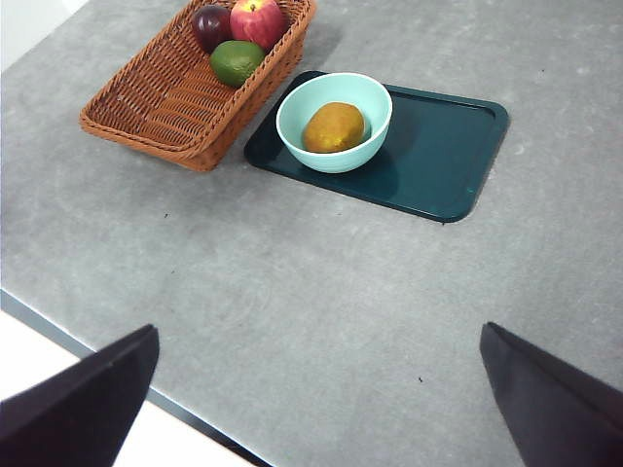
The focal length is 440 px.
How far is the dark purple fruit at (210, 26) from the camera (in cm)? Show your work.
Real size ≈ 5.2 cm
Edge pixels: (196, 35), (228, 16)
Size in pixels = √((228 - 196)² + (35 - 16)²) = 37 px
Distance = focal length × real size / size in pixels = 440 × 5.2 / 37 = 61.8 cm
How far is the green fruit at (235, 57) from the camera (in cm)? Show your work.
Real size ≈ 6.0 cm
Edge pixels: (218, 79), (249, 42)
Size in pixels = √((249 - 218)² + (79 - 42)²) = 48 px
Distance = focal length × real size / size in pixels = 440 × 6.0 / 48 = 55.0 cm
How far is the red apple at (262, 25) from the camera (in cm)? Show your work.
Real size ≈ 7.3 cm
Edge pixels: (230, 25), (287, 25)
Size in pixels = 287 - 230 = 57 px
Distance = focal length × real size / size in pixels = 440 × 7.3 / 57 = 56.4 cm
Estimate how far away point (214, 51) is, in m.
0.555
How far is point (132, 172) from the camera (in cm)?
54.6
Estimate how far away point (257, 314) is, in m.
0.408
